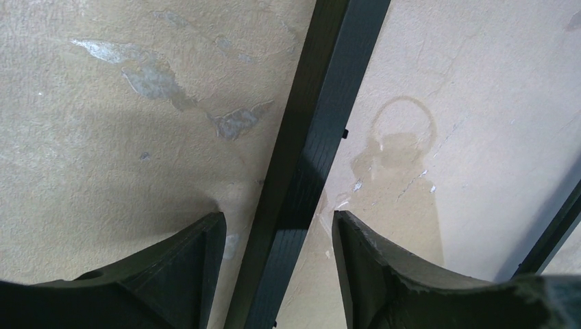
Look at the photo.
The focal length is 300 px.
- Let me know the depth of the spot at pixel x=160, y=284. (in millimetres) Don't use digits.
- Seventy-eight millimetres
- nearer the camera? the spot at pixel x=93, y=49 or the spot at pixel x=315, y=220
- The spot at pixel x=93, y=49
- Estimate how far the spot at pixel x=316, y=166 lies from the spot at pixel x=93, y=49 in the physical scene. (in millimetres) Don't use digits.
- Ninety-five millimetres
- what's the real distance the spot at pixel x=87, y=138 to the spot at pixel x=315, y=220
(in millimetres) Don't use digits.
- One hundred twenty-three millimetres
- Estimate the distance from the camera to the spot at pixel x=36, y=20. (in millimetres) Don't use digits.
- Ninety-two millimetres
- Give an estimate of the distance between the spot at pixel x=366, y=139 and the spot at pixel x=36, y=20. (in millimetres) Don't use digits.
- One hundred forty-eight millimetres
